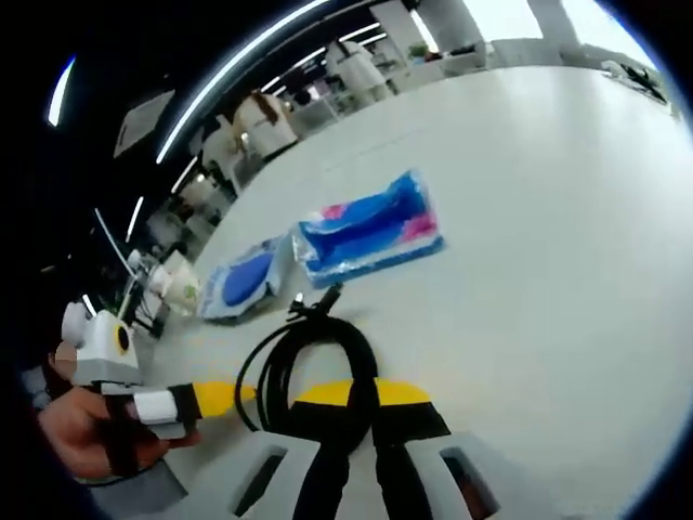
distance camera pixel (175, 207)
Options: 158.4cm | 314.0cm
314.0cm

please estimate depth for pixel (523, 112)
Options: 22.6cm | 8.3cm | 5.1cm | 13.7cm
22.6cm

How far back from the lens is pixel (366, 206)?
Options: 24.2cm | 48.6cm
24.2cm

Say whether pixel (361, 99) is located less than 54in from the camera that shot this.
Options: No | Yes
No

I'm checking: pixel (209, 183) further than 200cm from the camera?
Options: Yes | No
Yes

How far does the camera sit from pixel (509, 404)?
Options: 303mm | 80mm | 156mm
80mm

